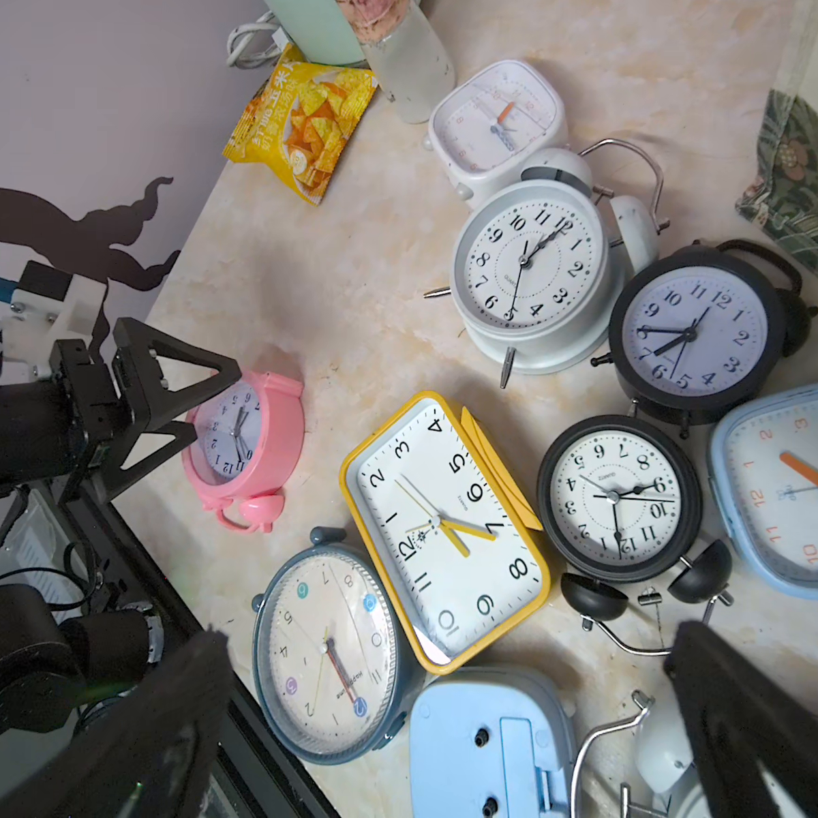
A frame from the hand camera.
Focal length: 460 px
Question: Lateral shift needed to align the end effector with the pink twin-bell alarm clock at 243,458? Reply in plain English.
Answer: About 180 millimetres to the left, I think.

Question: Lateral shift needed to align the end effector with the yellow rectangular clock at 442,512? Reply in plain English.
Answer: About 8 millimetres to the left, I think.

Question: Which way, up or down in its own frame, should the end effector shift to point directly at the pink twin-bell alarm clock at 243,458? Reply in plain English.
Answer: Move the gripper down.

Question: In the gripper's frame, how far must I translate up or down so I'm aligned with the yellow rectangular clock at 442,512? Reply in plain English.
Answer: The gripper should go 113 millimetres down.

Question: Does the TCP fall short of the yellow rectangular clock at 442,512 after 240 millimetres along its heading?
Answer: Nope.

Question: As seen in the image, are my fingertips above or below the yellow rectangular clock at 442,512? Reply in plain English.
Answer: The fingertips appear below the yellow rectangular clock at 442,512 in the image.

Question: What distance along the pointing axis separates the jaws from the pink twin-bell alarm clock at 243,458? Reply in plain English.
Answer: The pink twin-bell alarm clock at 243,458: 263 millimetres.

